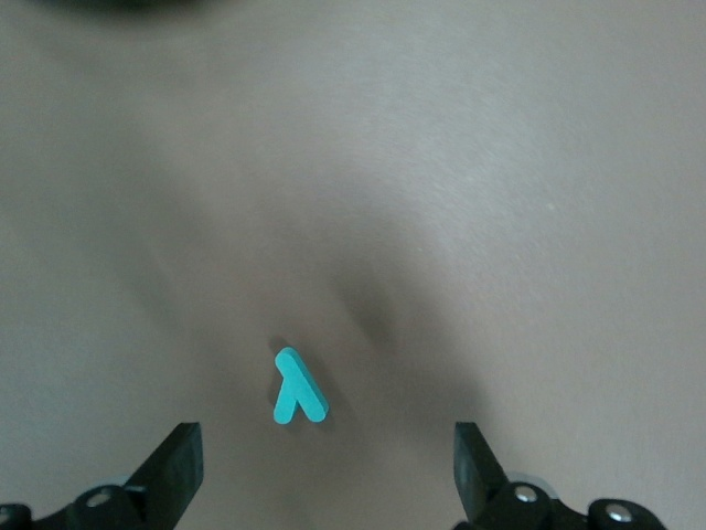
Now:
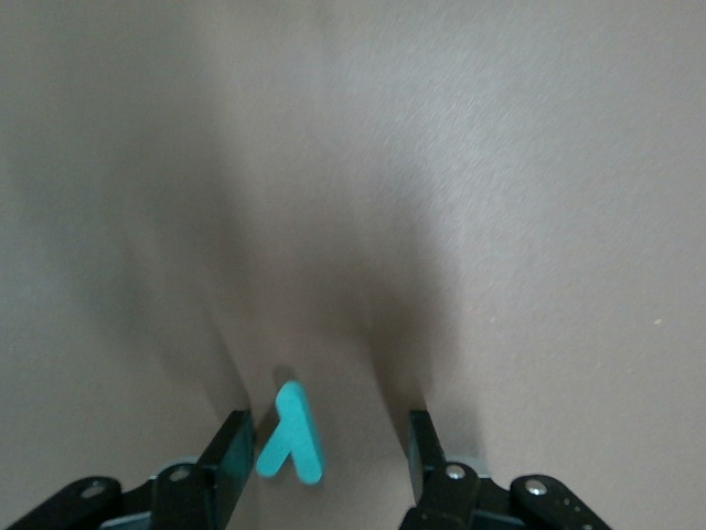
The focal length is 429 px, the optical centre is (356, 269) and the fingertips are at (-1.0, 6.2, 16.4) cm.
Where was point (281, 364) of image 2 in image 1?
[271, 332]
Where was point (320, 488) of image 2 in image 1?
[328, 422]
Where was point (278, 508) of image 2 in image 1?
[298, 444]
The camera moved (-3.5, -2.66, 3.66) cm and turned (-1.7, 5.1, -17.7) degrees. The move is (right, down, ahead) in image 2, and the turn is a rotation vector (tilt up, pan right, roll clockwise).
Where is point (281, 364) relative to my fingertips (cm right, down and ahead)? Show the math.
Match in image 1: (271, 332)
Lens distortion: small
With the camera's turn undone = (271, 332) rotated by (1.7, -5.1, 17.7) degrees = (218, 285)
Parallax in y = 285 − 364 = -79 px
Pixels from centre = 285 − 269 = 16 px
Depth = (focal length × move down − pixels from centre × move ahead) ÷ parallax = (429 × (-2.66) − 16 × 3.66) ÷ (-79) = (-1141.14 − 58.56) ÷ (-79) = -1199.7 ÷ (-79) = 15.2 cm
Right of the camera = (x − centre x) × depth ÷ focal length = (281 − 356) × 15.2 ÷ 429 = -2.7 cm
Down from the camera = (y − centre y) × depth ÷ focal length = (364 − 269) × 15.2 ÷ 429 = 3.4 cm
Offset = (right, down, depth) − fingertips = (-2.7, 3.4, 15.2) − (-1.0, 6.2, 16.4) = (-1.7, -2.8, -1.2) cm
Between the fingers? no
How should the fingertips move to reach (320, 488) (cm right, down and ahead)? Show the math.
Match in image 1: (328, 422)
Lens distortion: small
With the camera's turn undone = (328, 422) rotated by (1.7, -5.1, 17.7) degrees = (247, 388)
Parallax in y = 388 − 488 = -100 px
Pixels from centre = 388 − 269 = 119 px
Depth = (focal length × move down − pixels from centre × move ahead) ÷ parallax = (429 × (-2.66) − 119 × 3.66) ÷ (-100) = (-1141.14 − 435.54) ÷ (-100) = -1576.68 ÷ (-100) = 15.8 cm
Right of the camera = (x − centre x) × depth ÷ focal length = (320 − 356) × 15.8 ÷ 429 = -1.3 cm
Down from the camera = (y − centre y) × depth ÷ focal length = (488 − 269) × 15.8 ÷ 429 = 8.1 cm
Offset = (right, down, depth) − fingertips = (-1.3, 8.1, 15.8) − (-1.0, 6.2, 16.4) = (-0.3, 1.9, -0.6) cm
Between the fingers? no
